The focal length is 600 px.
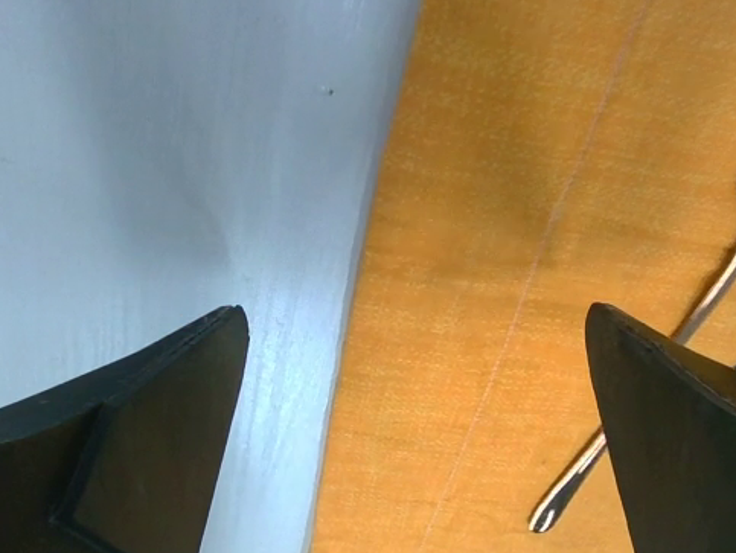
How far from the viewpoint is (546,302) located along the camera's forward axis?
0.169 metres

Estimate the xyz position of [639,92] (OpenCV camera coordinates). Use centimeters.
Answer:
(6.2, -4.2, 13.0)

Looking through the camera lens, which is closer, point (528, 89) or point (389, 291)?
point (528, 89)

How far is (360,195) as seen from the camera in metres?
0.150

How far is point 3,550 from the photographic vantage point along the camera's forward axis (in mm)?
70

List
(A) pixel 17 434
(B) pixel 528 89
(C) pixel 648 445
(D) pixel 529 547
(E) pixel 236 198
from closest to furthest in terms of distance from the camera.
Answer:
(A) pixel 17 434 → (C) pixel 648 445 → (B) pixel 528 89 → (E) pixel 236 198 → (D) pixel 529 547

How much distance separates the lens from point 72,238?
0.158 m

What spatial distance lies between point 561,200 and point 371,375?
3.10 inches

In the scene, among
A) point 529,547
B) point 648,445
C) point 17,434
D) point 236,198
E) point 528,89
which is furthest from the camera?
point 529,547

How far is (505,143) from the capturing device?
138 mm

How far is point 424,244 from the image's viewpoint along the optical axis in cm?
15.6

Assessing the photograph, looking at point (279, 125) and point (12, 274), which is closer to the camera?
point (279, 125)

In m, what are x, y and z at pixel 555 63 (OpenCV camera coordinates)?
(0.041, -0.047, 0.127)

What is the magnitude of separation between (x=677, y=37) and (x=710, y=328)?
9.4 cm

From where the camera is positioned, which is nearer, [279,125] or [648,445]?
[648,445]

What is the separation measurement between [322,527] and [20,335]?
128 millimetres

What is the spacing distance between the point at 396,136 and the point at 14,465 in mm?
98

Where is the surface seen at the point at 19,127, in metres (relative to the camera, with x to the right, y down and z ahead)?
(-0.080, -0.034, 0.139)

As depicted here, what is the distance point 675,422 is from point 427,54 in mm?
87

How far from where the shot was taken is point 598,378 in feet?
0.452

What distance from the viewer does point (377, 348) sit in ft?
0.585

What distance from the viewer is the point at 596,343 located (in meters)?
0.139

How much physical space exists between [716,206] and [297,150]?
109mm
